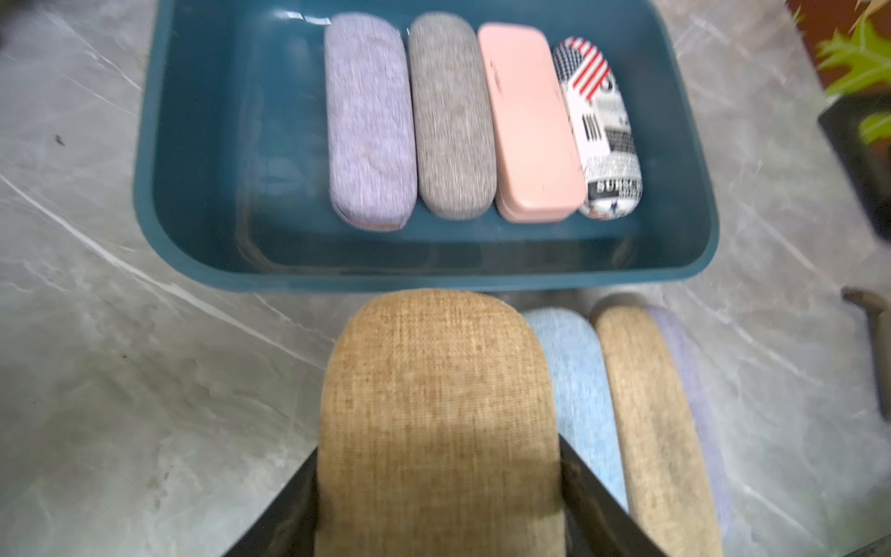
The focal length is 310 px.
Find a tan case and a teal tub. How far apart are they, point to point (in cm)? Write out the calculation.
Tan case: pixel (437, 395), depth ≈ 7.4 cm
Teal tub: pixel (230, 158), depth ≈ 21.6 cm
Gap across the image ≈ 17.8 cm
Depth gap = 21.6 − 7.4 = 14.2 cm
Total distance = √(gap across the image² + depth gap²) = √(17.8² + 14.2²) = 22.8 cm
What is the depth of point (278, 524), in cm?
6.3
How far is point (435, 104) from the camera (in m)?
0.227
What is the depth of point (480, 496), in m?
0.070
